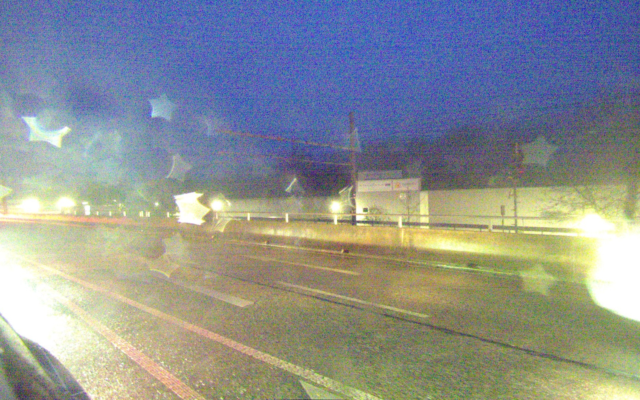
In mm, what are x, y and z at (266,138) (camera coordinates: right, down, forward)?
(-3271, -3902, 22185)

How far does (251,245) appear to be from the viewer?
41.0ft

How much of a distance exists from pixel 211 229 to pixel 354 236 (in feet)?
25.1

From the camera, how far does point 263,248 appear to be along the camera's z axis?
11.6 metres

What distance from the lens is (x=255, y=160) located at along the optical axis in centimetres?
2143

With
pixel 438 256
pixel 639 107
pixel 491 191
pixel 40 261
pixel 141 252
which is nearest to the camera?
pixel 438 256

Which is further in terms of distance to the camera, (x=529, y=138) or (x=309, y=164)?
(x=309, y=164)

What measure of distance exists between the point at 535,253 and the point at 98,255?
38.2 feet

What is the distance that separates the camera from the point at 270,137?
73.5ft

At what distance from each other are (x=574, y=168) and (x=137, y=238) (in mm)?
28594

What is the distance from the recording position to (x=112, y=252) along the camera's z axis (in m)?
10.9

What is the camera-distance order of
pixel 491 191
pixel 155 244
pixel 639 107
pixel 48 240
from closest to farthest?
pixel 155 244 < pixel 48 240 < pixel 639 107 < pixel 491 191

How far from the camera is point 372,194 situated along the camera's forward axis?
50517mm

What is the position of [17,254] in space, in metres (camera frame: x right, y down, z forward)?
(-9.79, 1.76, 10.92)

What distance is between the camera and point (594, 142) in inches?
900

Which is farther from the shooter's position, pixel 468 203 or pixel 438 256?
pixel 468 203

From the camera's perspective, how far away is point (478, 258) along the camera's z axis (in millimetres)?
7345

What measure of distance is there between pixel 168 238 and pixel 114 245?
3.10 metres

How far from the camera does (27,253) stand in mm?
11260

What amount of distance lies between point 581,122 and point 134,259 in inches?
1160

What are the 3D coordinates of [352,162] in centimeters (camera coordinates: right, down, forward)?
(337, -316, 3003)

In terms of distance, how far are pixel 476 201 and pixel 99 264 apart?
1658 inches

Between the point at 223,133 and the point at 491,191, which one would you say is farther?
the point at 491,191
